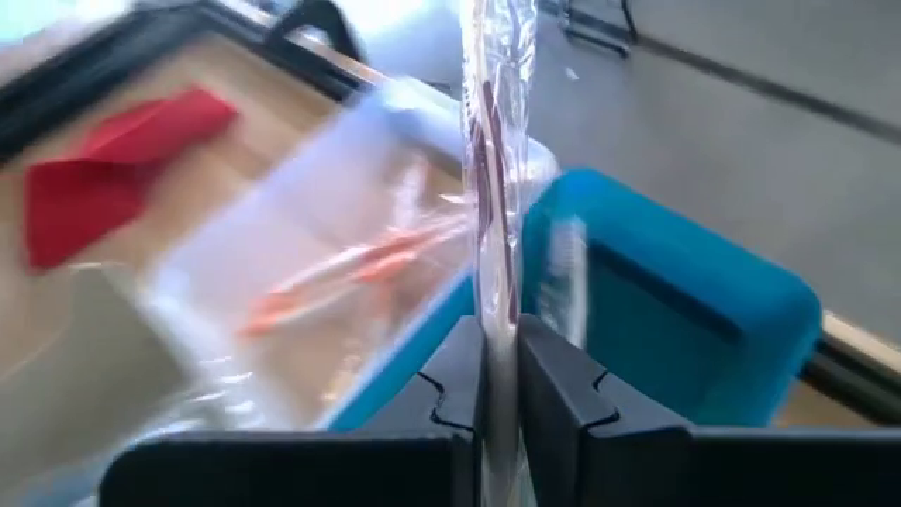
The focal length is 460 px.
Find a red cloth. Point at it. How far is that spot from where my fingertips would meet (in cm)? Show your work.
Where the fingertips would meet: pixel (504, 330), depth ≈ 10.9 cm
Red cloth: pixel (86, 189), depth ≈ 31.6 cm
Ahead = object depth − fingertip depth = 31.6 − 10.9 = 20.7 cm
Right of the fingertips ≈ -27.3 cm
Down from the fingertips ≈ -6.3 cm
Total distance = √(ahead² + right² + down²) = √(20.7² + (-27.3)² + (-6.3)²) = 34.8 cm
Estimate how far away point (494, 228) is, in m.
0.102
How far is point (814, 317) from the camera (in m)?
0.177
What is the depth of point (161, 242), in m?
0.316
